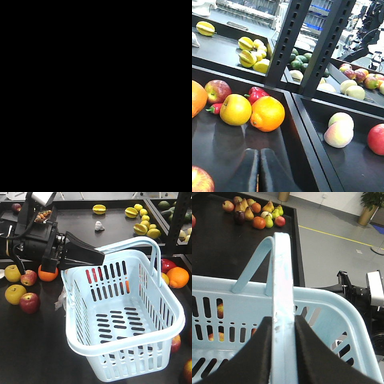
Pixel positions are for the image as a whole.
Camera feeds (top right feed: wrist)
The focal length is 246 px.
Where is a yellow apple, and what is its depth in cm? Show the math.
Pixel: (235, 108)
Edges: (229, 125), (243, 96)
Size in the image = √((243 - 229)² + (125 - 96)²) = 32 px
True size ≈ 8.4 cm
Depth = focal length · true size / size in the image = 246 · 8.4 / 32 = 64.6 cm
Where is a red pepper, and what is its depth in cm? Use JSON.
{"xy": [255, 93], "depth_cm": 74.3}
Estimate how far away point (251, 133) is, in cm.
66.1
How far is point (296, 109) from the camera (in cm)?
71.1
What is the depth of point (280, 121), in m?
0.669
